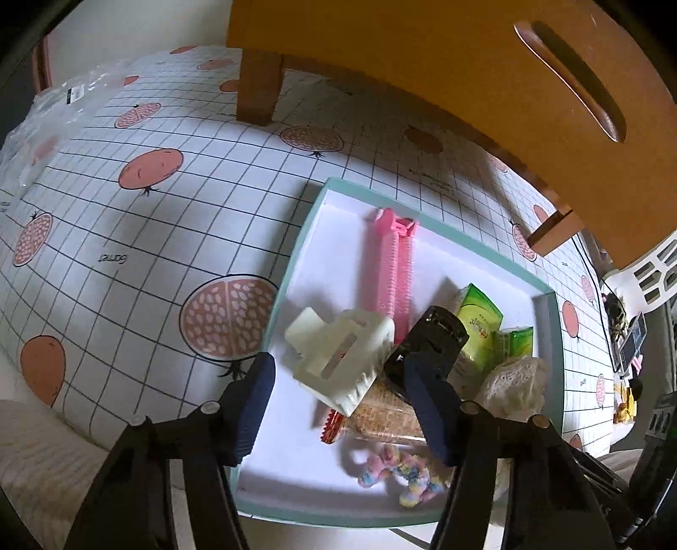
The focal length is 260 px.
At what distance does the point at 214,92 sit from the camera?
0.842 feet

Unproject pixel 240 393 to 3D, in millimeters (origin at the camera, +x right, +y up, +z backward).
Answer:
(-33, -35, -80)

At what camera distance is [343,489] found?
12.9 cm

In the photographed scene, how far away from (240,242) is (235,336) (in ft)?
0.23

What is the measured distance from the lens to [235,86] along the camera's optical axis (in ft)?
0.90

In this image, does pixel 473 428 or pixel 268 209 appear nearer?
pixel 473 428

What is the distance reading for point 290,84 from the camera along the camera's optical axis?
1.009ft

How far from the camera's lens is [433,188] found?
0.28 meters

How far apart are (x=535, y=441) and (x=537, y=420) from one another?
11 mm

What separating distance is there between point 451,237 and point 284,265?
5.83 inches

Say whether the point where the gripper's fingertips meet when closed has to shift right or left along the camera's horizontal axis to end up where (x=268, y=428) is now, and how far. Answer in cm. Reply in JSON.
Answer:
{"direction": "left", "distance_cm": 4.1}

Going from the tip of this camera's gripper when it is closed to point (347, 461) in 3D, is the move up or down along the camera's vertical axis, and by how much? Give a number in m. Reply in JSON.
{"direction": "down", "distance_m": 0.073}

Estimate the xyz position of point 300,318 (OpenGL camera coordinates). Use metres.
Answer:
(-0.020, -0.015, -0.137)

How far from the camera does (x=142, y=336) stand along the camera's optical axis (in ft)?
0.44

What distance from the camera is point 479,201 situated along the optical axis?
0.30 meters

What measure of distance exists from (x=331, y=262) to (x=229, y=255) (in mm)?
76

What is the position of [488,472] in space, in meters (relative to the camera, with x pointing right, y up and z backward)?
(0.038, -0.046, -0.045)

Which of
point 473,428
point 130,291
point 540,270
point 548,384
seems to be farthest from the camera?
point 540,270

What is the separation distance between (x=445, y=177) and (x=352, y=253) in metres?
0.20

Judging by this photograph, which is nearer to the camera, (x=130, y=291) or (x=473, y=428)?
(x=473, y=428)

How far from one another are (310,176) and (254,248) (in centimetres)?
9.5

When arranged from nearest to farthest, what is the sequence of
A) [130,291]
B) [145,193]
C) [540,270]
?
[130,291]
[145,193]
[540,270]

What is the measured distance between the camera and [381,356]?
12.5cm

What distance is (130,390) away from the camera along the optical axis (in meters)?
0.12

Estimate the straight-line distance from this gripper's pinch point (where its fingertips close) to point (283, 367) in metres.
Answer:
0.04

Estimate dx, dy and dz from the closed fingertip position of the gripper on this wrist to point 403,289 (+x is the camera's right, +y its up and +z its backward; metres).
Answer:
(0.045, 0.036, -0.043)
